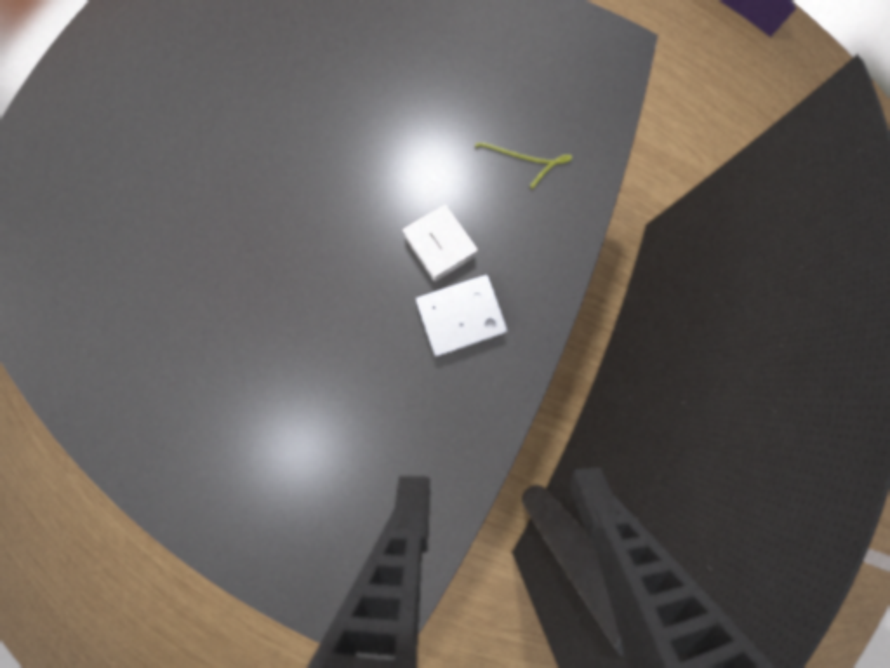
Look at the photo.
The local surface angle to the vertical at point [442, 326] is 90 degrees.
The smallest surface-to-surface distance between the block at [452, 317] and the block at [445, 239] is 0.7 inches.
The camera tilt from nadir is 6 degrees.
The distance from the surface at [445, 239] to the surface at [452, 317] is 3.5 inches.
